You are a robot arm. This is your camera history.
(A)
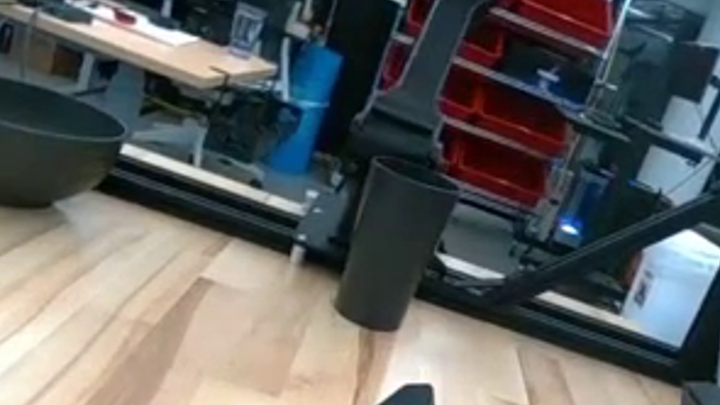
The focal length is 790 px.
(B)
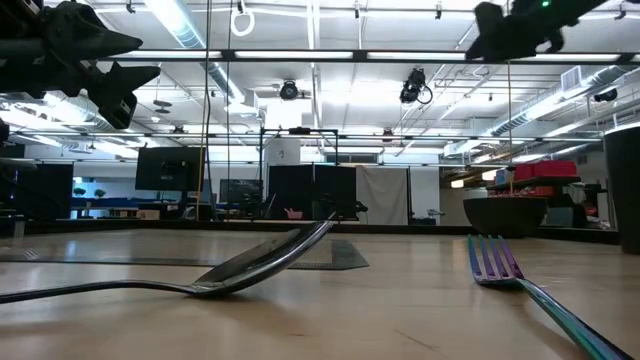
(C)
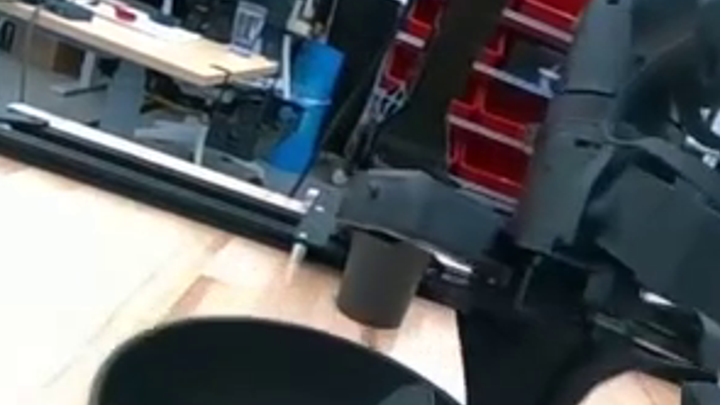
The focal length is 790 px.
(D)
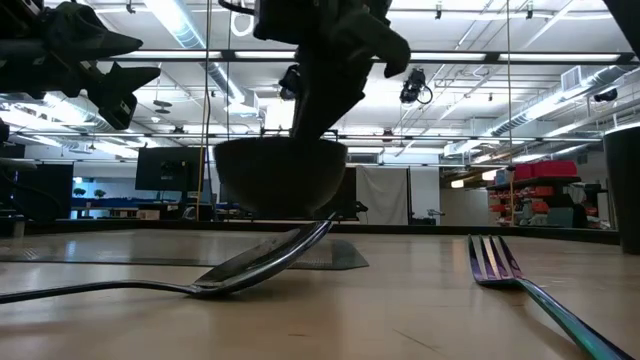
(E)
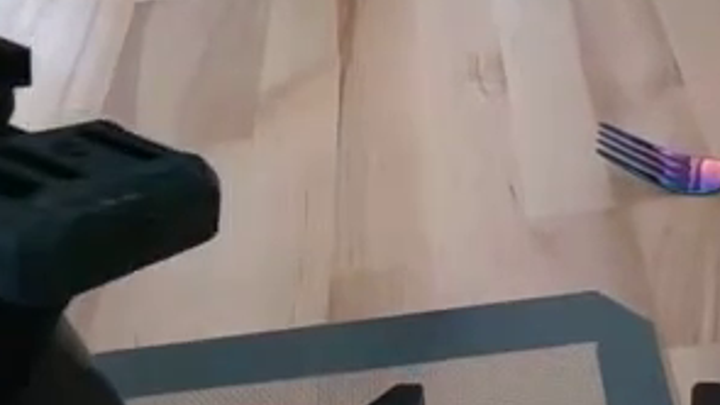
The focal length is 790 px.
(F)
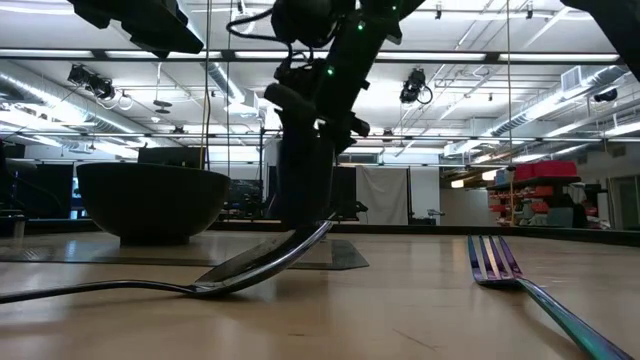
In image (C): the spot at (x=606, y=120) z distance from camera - 29 centimeters.
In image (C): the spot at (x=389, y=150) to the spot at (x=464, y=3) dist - 15 centimeters.
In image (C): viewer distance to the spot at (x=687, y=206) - 25 centimeters.
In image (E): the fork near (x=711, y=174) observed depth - 35 centimeters.
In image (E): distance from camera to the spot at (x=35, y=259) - 15 centimeters.
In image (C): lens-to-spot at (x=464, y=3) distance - 61 centimeters.
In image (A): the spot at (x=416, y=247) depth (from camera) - 65 centimeters.
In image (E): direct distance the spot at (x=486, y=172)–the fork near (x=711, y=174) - 11 centimeters.
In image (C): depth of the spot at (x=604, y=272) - 28 centimeters.
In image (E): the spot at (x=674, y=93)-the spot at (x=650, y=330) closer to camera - The spot at (x=650, y=330).
